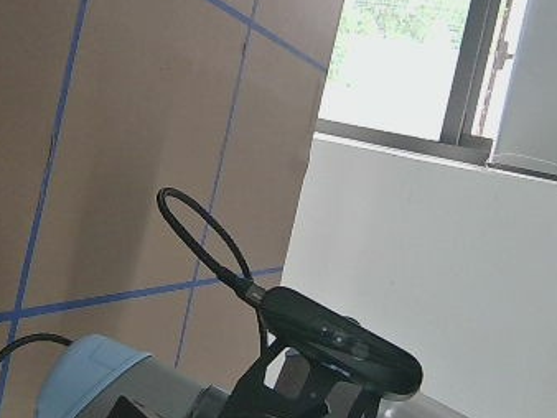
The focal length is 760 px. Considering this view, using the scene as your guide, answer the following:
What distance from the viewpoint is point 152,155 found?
0.907 m

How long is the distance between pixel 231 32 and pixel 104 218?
1.051ft

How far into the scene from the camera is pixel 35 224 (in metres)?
0.748

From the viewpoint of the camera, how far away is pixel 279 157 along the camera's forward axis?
123.8cm

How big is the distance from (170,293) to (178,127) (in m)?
0.228

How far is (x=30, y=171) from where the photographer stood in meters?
0.722

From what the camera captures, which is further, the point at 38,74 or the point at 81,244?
the point at 81,244

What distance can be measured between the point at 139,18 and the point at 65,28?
4.77 inches

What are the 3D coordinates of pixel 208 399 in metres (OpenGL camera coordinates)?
(-0.045, -0.123, -0.497)

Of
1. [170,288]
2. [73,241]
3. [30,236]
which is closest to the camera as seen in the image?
[30,236]

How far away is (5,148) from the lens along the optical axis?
26.93 inches

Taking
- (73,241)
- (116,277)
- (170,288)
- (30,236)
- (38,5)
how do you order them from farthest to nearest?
(170,288) > (116,277) > (73,241) > (30,236) > (38,5)

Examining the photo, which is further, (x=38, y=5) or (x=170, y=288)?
(x=170, y=288)

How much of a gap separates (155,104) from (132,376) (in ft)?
1.464

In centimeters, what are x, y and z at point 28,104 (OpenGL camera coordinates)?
(-23.1, 9.7, -69.7)

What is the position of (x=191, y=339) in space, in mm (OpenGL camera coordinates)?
(-125, -189, -1107)

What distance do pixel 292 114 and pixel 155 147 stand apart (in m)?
0.390

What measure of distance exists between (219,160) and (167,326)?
0.779ft

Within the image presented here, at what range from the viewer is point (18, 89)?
68.2 centimetres

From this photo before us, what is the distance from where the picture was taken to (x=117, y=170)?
0.850m

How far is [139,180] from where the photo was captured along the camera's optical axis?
0.895 meters

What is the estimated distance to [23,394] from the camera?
2.518 ft

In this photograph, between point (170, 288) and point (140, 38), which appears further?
point (170, 288)
